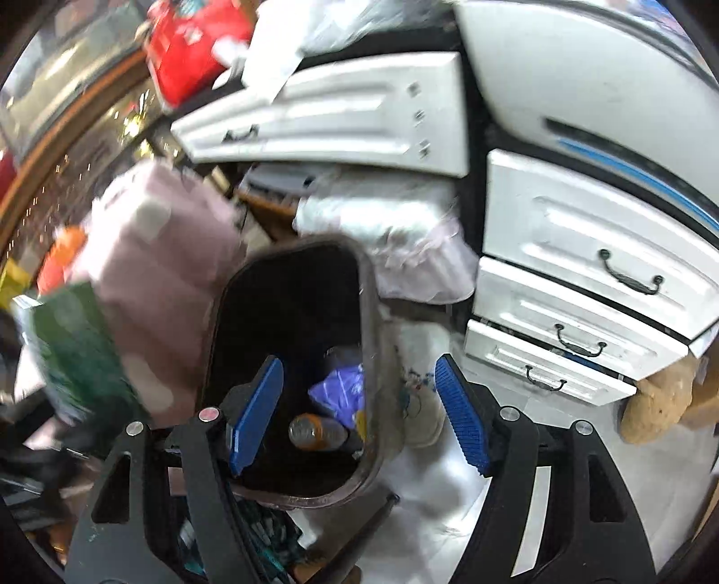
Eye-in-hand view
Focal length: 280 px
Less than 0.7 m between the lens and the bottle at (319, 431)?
yes
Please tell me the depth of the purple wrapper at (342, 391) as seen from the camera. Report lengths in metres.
Estimated at 0.468 m.
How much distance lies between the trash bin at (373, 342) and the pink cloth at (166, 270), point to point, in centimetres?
About 23.4 cm apart.
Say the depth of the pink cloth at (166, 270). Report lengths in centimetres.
Close to 24.9 cm.
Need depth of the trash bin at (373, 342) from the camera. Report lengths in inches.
9.7 in.
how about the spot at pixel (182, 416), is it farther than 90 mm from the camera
yes
